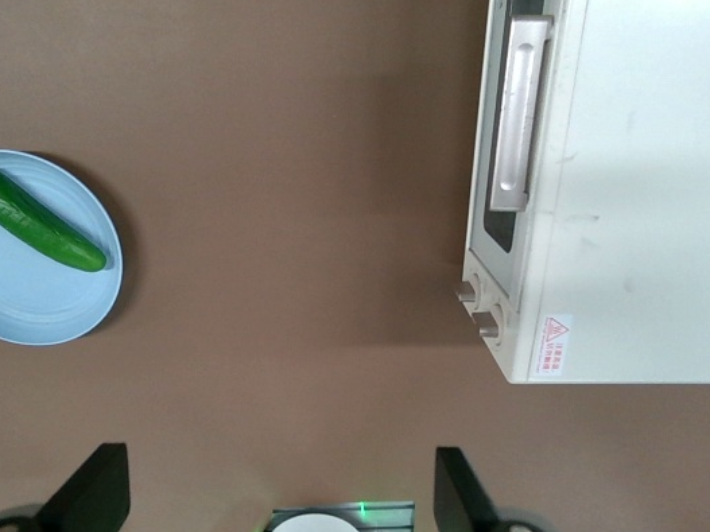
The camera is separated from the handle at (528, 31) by 0.343 metres.
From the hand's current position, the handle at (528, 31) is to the right.
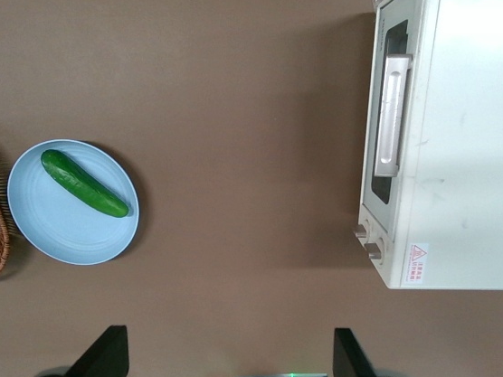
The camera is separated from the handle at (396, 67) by 0.372 metres.
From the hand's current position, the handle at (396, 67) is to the right.
